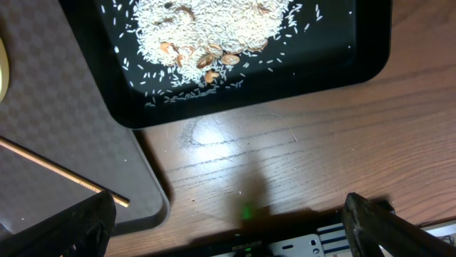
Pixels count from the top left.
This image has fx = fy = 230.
What is the Euclidean distance from the gripper fingertips to the black tray at (336, 56)? No need to be exact.

22 cm.

What is the Euclidean distance from the gripper fingertips to the stick? No need to be exact.

33 cm.

